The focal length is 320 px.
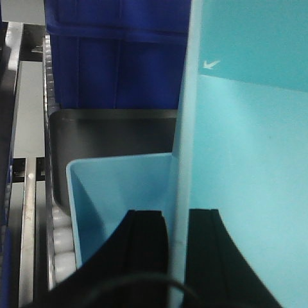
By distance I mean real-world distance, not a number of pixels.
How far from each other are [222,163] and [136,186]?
20.3cm

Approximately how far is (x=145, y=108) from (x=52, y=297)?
1.896ft

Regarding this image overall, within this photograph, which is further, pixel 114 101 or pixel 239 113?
pixel 114 101

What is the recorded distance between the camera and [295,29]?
0.692ft

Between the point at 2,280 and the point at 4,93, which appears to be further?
the point at 4,93

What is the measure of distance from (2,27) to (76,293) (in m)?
0.873

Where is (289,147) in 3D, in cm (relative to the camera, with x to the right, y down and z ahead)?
(9.5, -0.5, 21.9)

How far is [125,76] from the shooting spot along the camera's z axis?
0.567m

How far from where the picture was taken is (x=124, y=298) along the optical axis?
0.076 meters

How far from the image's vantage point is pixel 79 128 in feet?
1.906

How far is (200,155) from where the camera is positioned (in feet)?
0.702

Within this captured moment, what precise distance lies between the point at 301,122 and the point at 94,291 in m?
0.202

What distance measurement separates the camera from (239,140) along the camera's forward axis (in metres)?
0.219

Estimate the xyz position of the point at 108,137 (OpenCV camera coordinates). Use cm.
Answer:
(-8.1, -2.9, 57.0)

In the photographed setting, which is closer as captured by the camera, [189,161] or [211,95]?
[189,161]

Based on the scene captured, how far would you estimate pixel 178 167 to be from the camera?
0.361 ft

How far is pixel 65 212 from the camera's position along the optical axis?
450 millimetres

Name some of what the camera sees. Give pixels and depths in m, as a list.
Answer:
- dark grey tray (109, 131): 0.582 m
